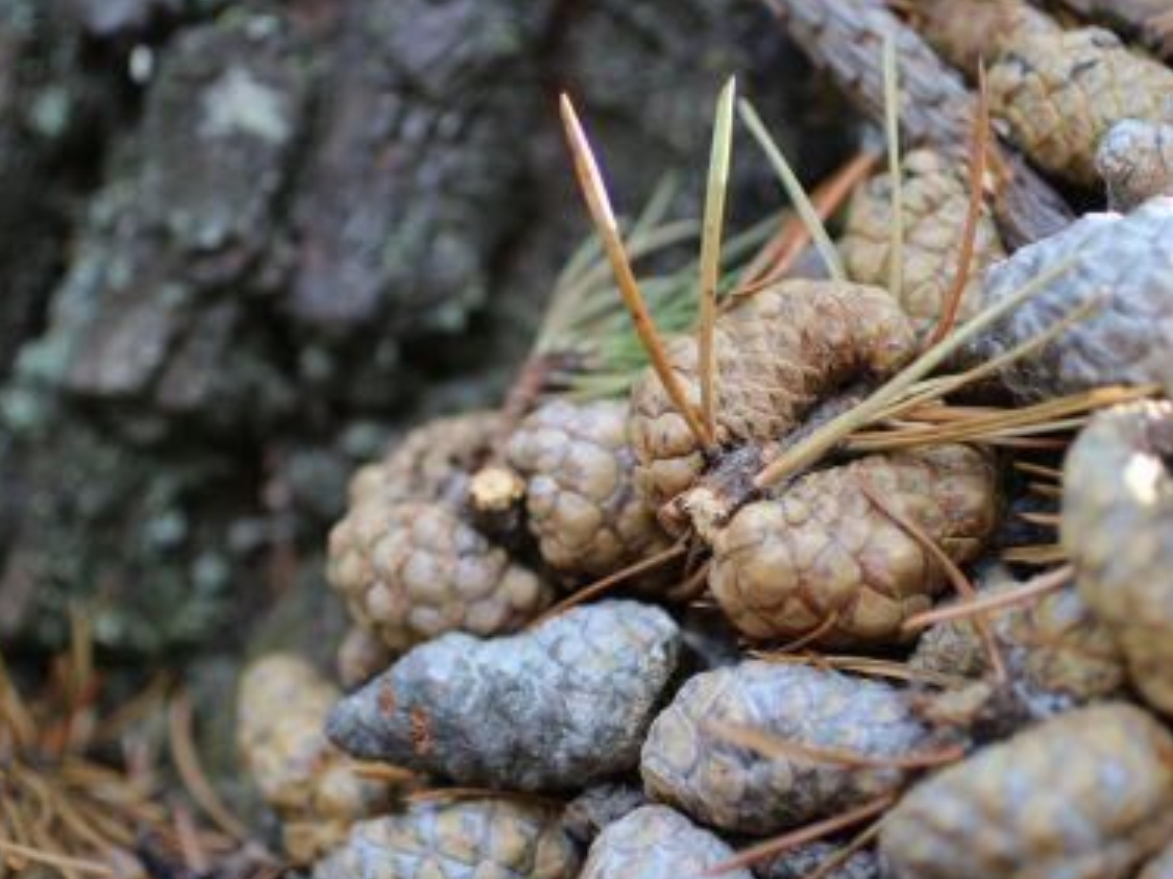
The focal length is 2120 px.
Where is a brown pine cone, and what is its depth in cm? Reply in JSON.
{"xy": [1043, 811], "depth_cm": 23.0}
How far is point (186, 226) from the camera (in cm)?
36.4
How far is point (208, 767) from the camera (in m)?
0.375
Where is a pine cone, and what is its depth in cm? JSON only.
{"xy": [520, 702], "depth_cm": 28.3}
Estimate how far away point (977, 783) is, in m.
0.234
